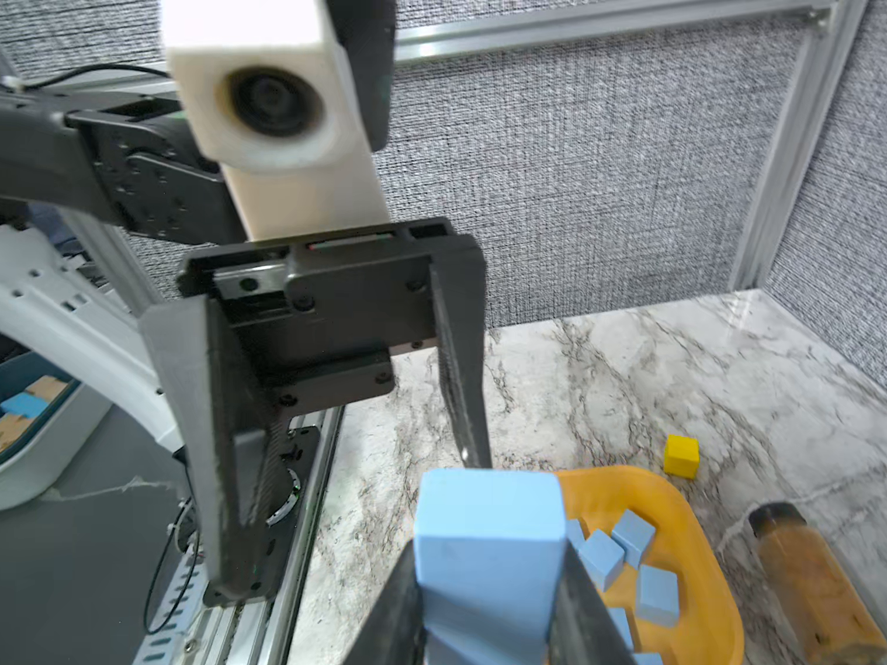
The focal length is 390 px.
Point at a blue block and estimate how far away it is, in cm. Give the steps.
Location: (488, 529)
Opposite edges: (418, 582), (557, 584)
Span in the image = √((557 − 418)² + (584 − 582)²) = 139 px
True span ≈ 2.7 cm
Distance = focal length × true span / span in the image = 390 × 2.7 / 139 = 7.6 cm
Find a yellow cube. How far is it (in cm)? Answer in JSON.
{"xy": [683, 456], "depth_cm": 43.4}
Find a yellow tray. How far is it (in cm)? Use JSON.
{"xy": [699, 646], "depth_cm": 30.4}
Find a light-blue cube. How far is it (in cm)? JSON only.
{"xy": [602, 553], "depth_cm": 35.8}
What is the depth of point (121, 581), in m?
0.42
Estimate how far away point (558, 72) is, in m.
0.56
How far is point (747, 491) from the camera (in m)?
0.43
